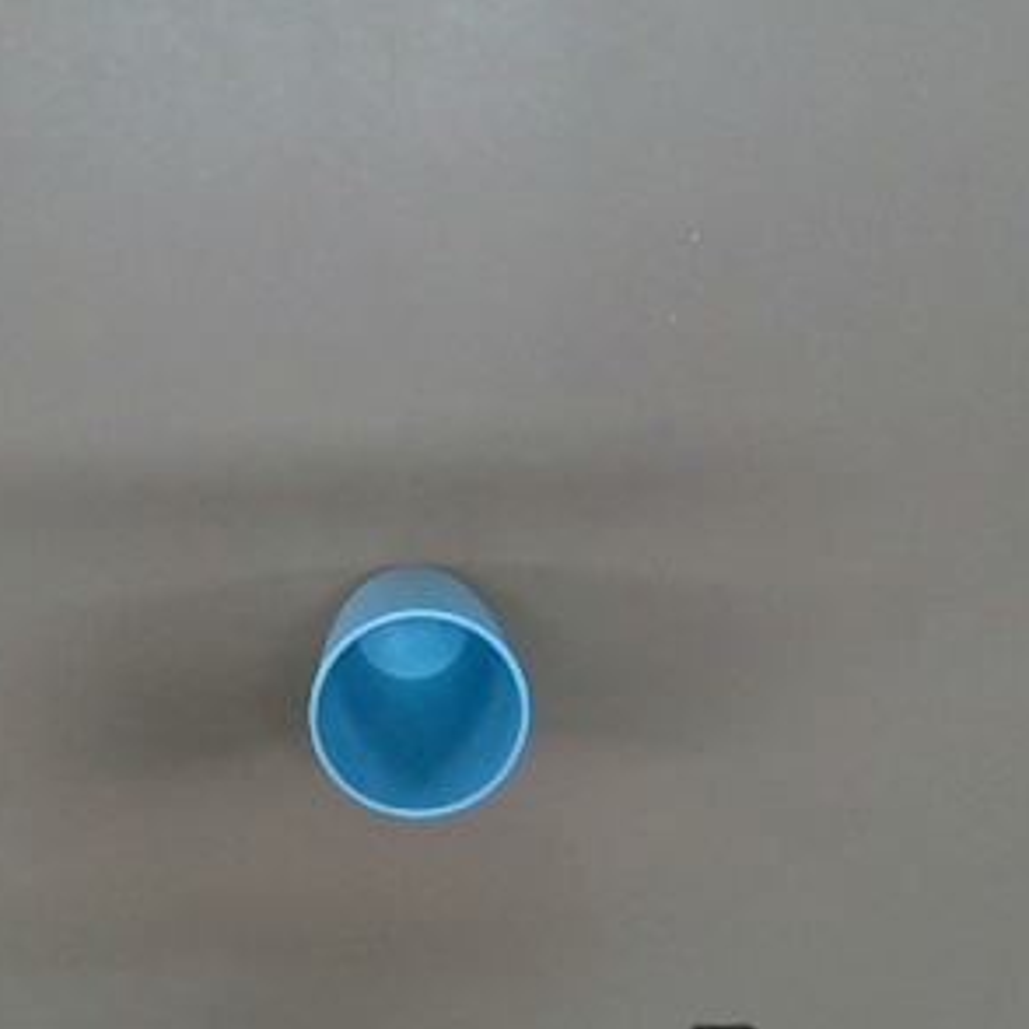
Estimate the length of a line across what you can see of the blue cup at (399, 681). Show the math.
Physical size ≈ 8.5 cm
Opposite edges: (338, 620), (499, 780)
Size in the image = √((499 - 338)² + (780 - 620)²) = 227 px
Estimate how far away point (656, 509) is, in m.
0.563
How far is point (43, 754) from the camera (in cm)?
59.1
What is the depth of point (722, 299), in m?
0.537
